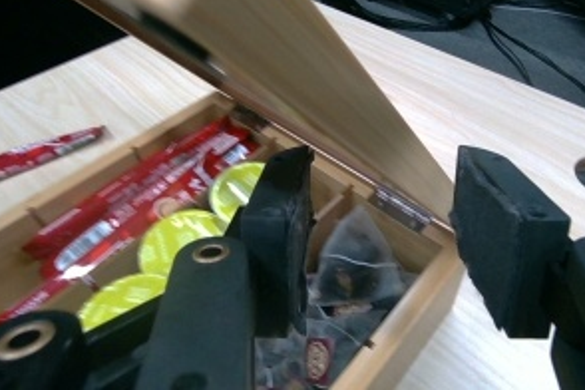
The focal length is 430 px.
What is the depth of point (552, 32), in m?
1.800
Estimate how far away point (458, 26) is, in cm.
181.9
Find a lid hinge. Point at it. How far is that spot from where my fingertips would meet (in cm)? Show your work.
Where the fingertips would meet: at (379, 176), depth ~ 11.2 cm
Lid hinge: at (390, 203), depth ~ 26.2 cm
Forward = object depth - fingertip depth = 26.2 - 11.2 = 15.0 cm
Right of the fingertips ~ 1.9 cm
Down from the fingertips ~ 2.6 cm
Straight-line distance = sqrt(forward**2 + right**2 + down**2) = sqrt(15.0**2 + 1.9**2 + 2.6**2) = 15.3 cm
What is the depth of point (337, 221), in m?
0.262
